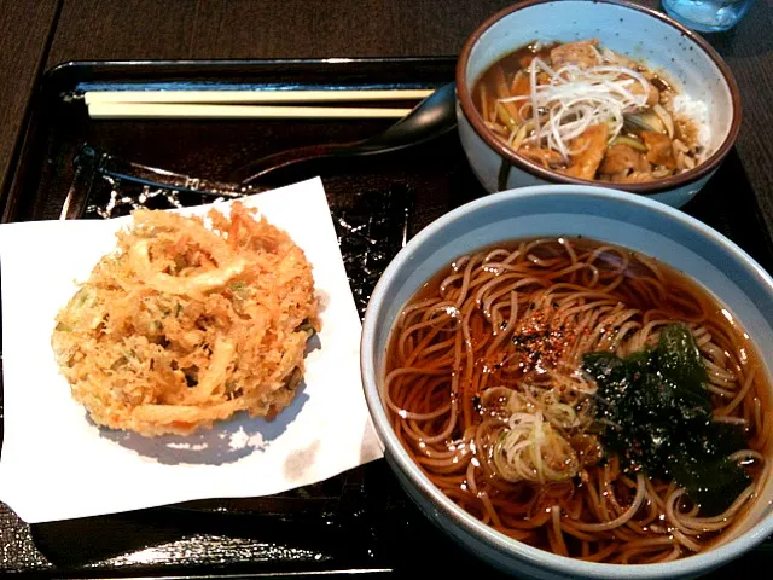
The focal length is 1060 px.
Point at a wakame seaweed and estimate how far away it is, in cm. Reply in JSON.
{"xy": [669, 418], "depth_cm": 44.0}
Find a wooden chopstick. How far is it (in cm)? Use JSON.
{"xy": [253, 96], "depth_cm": 61.5}
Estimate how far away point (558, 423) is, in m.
0.44
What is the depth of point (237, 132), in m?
0.61
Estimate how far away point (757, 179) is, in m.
0.61
